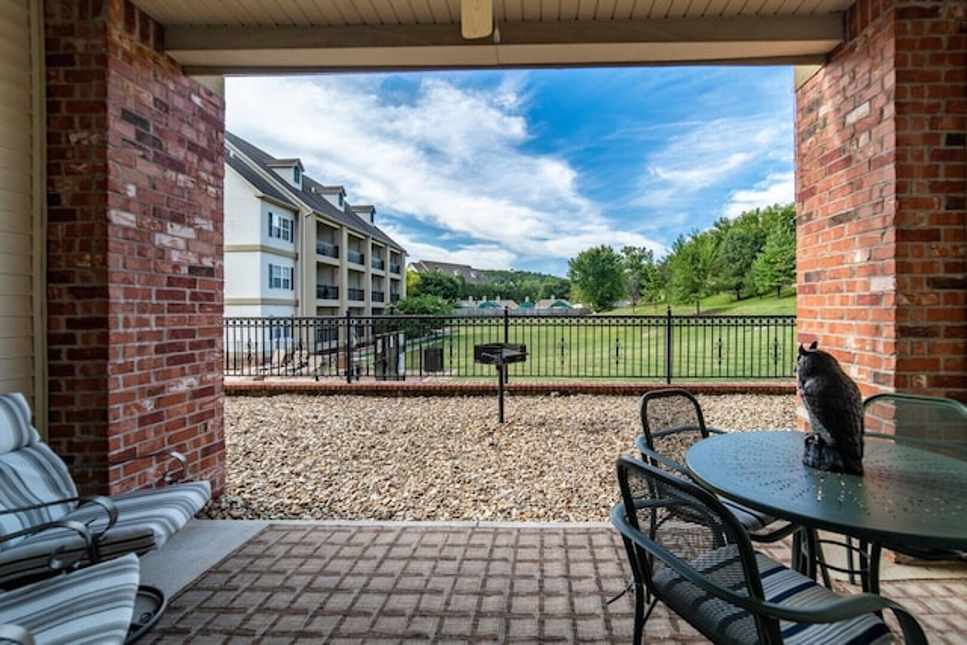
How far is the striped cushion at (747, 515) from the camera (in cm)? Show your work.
Endpoints: (718, 498), (777, 520)
Actual size ≈ 24.2 cm
Apparent size = √((777 - 718)² + (520 - 498)²) = 63 px
Focal length ≈ 450 px
Distance = focal length × actual size / apparent size = 450 × 24.2 / 63 = 172.9 cm
